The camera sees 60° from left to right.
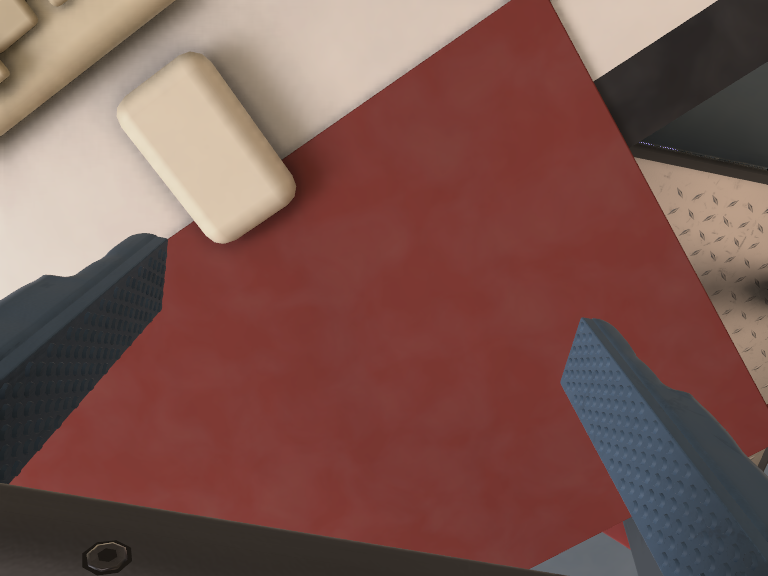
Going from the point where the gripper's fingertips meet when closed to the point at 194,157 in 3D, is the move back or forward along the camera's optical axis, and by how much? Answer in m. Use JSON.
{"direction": "forward", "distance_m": 0.198}

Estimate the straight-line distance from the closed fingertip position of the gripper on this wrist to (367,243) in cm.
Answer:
24.5

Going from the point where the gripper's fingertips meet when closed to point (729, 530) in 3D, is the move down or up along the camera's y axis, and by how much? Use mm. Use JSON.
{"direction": "down", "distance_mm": 35}

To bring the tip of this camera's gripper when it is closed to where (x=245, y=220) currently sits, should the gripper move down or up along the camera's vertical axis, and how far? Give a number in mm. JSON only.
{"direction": "up", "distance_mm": 51}

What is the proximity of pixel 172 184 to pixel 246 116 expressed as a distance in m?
0.063

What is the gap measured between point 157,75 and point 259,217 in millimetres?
103

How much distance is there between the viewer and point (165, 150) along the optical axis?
0.405 m

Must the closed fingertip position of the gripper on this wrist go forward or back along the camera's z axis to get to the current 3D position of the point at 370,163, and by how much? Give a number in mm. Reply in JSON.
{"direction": "forward", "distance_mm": 223}

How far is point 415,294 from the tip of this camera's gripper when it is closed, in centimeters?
25.5

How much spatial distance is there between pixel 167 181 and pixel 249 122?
2.51 inches

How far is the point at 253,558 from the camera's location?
0.233ft

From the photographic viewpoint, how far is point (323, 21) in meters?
0.407

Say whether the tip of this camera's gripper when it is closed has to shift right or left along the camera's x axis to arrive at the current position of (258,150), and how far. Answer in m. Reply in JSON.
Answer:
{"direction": "left", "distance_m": 0.073}

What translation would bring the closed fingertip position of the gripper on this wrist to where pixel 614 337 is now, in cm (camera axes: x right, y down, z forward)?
(7.1, 0.7, -1.5)

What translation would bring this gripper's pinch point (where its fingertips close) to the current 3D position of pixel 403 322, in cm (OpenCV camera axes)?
(1.8, 1.7, 26.1)

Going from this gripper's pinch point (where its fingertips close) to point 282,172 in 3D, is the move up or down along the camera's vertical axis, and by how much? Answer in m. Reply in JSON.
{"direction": "up", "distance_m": 0.080}

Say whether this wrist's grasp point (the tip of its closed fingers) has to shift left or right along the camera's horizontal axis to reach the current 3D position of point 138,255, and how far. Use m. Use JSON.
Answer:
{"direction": "left", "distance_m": 0.063}

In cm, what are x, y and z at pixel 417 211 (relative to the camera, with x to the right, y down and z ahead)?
(2.2, -5.1, 44.2)

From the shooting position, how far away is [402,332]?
1.547ft

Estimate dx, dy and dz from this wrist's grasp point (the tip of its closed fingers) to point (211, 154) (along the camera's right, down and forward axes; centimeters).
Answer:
(-10.2, -9.0, 19.8)
